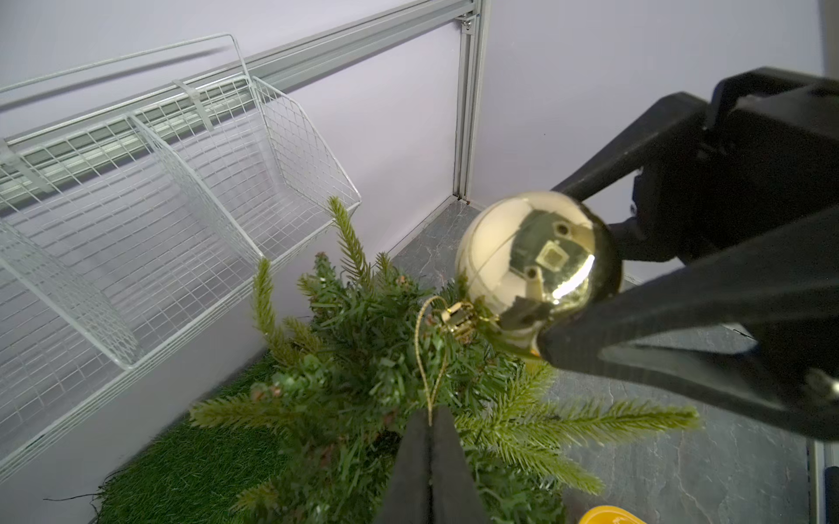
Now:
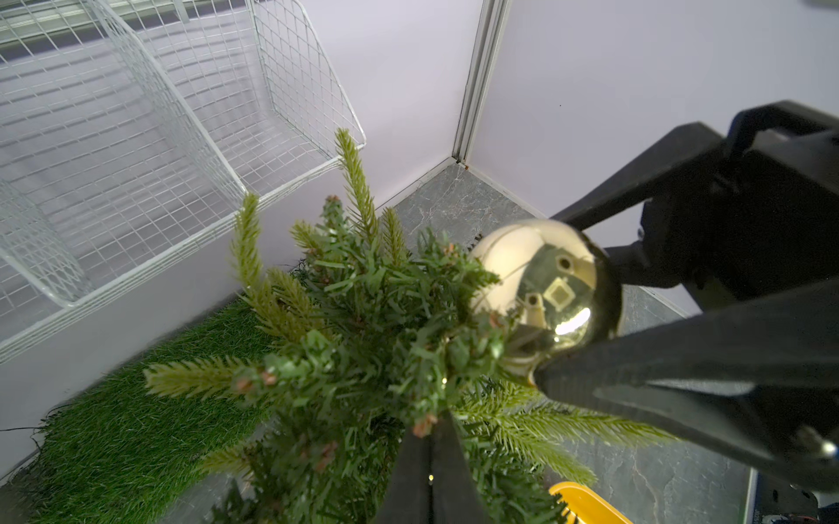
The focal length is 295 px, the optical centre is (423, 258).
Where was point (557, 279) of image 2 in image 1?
moved
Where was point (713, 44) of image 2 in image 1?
[670, 61]
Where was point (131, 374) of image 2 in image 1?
[175, 435]
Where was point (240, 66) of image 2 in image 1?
[255, 154]
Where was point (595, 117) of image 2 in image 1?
[578, 140]
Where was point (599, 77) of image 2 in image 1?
[574, 105]
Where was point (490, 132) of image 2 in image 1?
[484, 168]
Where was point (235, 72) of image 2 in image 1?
[251, 159]
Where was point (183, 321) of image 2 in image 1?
[218, 380]
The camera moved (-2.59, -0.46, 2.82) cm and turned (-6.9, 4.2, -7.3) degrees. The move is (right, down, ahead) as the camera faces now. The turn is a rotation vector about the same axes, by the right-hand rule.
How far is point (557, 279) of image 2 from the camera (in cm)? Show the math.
Match in image 1: it moved, so can't triangulate
Depth by eye ≈ 8.6 cm
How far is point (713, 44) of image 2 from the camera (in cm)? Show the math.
Match in image 1: (670, 61)
Lens distortion: small, but non-square pixels can throw off triangulation
Depth by eye ≈ 39.9 cm
